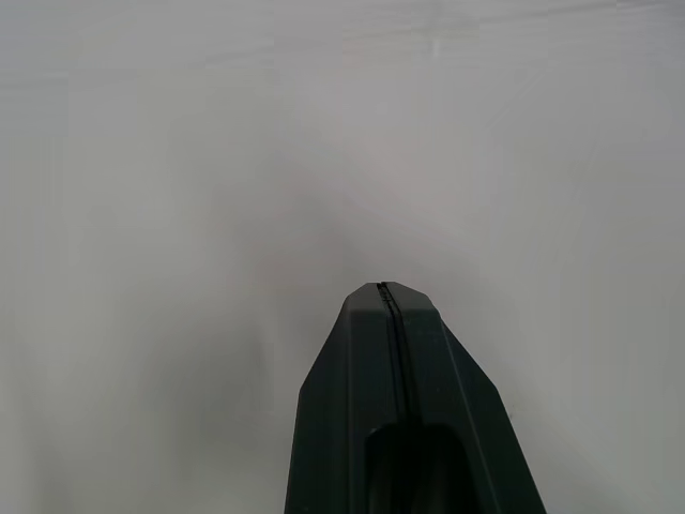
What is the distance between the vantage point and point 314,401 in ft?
0.213

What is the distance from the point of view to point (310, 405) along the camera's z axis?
0.065 m

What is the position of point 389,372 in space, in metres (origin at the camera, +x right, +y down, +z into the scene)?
(0.007, 0.017, 0.064)

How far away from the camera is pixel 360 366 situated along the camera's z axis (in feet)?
0.211

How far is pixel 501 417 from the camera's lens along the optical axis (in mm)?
60

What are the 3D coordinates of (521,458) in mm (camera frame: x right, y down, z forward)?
(24, 27, 57)

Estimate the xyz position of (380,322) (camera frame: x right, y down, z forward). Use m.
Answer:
(0.006, 0.011, 0.072)

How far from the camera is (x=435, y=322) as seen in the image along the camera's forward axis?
71mm

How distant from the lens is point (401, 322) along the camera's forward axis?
7.1cm

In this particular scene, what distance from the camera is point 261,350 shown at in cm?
12.7

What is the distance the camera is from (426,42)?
0.251 m

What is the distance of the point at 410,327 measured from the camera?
6.9cm
